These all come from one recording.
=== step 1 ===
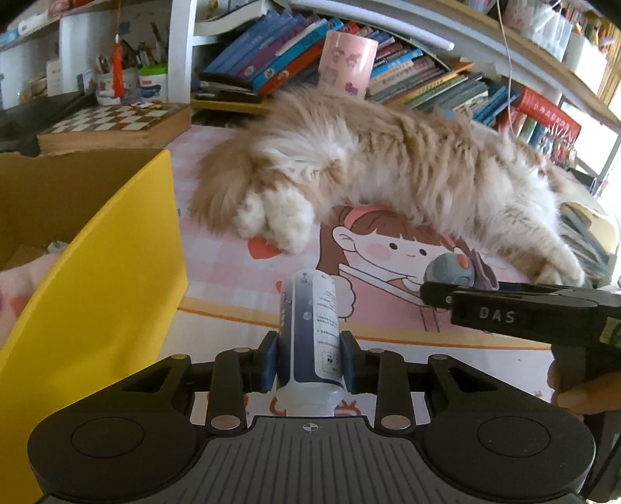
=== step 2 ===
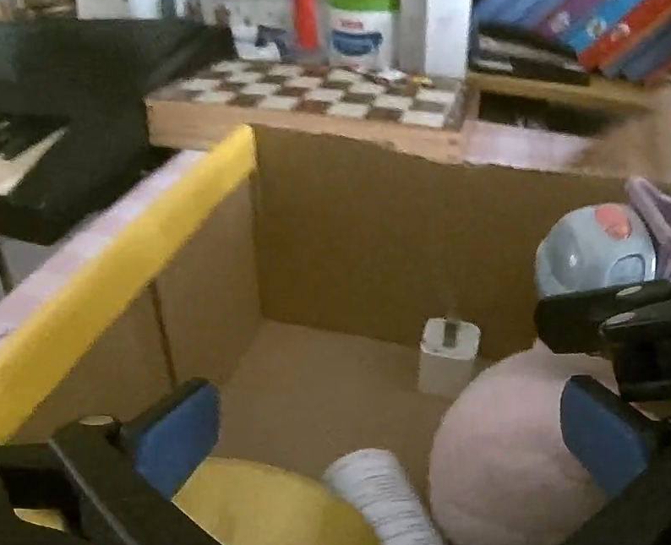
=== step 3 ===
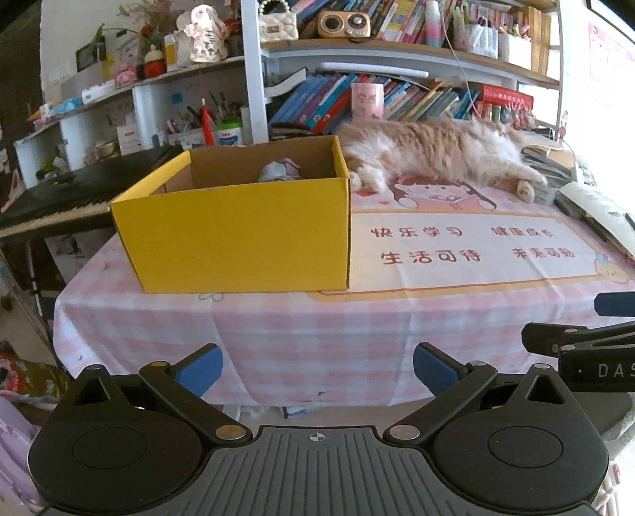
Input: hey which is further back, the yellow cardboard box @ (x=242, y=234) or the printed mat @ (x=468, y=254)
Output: the printed mat
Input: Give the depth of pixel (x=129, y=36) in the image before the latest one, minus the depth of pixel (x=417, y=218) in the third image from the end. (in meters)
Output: 0.334 metres
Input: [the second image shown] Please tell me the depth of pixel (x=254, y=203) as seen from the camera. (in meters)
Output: 0.303 metres
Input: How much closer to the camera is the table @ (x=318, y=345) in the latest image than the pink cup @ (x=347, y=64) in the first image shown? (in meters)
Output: 0.070 metres
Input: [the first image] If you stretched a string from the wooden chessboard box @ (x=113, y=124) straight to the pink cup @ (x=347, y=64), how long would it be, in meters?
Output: 0.372 metres
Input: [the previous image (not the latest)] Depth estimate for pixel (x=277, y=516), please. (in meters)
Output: 0.155 metres
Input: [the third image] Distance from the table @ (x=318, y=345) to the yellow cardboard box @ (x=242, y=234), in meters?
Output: 0.134 metres
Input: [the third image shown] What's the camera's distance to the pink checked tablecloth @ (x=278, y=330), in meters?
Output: 0.287 metres
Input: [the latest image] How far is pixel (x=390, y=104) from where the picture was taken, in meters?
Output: 0.722 metres
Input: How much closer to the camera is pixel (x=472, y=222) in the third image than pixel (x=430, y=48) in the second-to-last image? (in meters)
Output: 0.167 metres
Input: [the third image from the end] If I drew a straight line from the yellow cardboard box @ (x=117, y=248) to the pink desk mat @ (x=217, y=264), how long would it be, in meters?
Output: 0.129 metres
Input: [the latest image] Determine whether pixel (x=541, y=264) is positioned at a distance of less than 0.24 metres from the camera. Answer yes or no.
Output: no
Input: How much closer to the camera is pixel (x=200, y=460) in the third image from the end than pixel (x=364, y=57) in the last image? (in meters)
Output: 0.647 metres
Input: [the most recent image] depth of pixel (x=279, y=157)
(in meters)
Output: 0.408 metres
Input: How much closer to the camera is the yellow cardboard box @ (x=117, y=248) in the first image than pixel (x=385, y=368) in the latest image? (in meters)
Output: 0.210 metres
